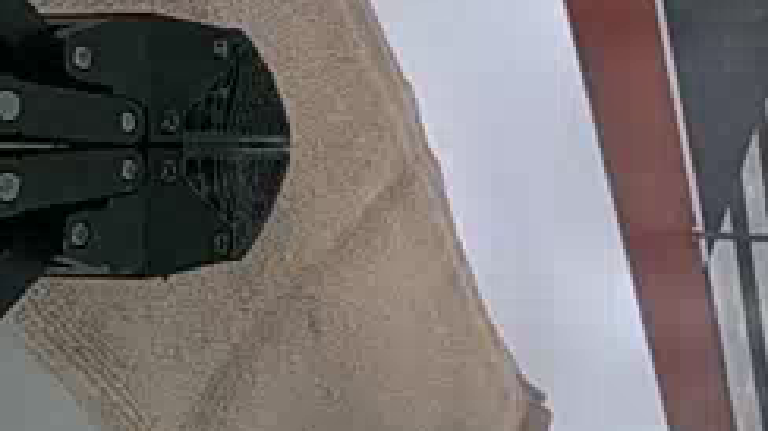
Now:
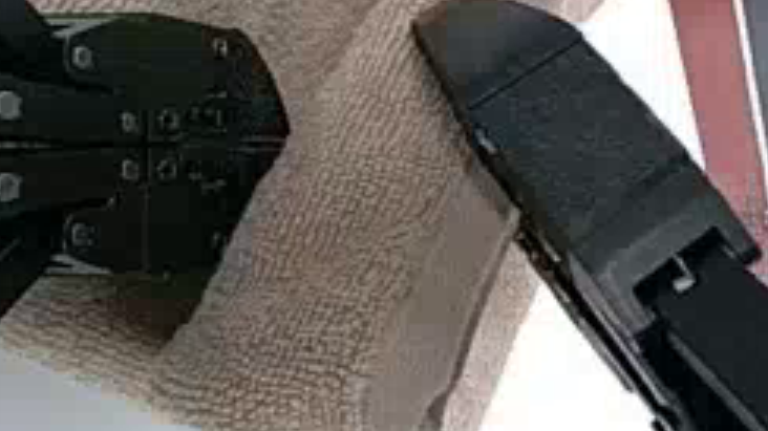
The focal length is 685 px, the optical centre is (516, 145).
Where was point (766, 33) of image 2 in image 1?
[691, 54]
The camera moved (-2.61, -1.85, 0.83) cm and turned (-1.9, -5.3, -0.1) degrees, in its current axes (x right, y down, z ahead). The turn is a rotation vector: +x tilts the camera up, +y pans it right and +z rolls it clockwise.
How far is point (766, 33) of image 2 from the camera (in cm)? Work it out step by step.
In image 1: (691, 54)
Lens distortion: small
Corrected for the turn = (691, 54) rotated by (1.9, 5.3, 0.1) degrees = (762, 28)
Parallax in y = 28 - 33 = -5 px, too small to triangulate
Depth by eye ≈ 344.2 cm
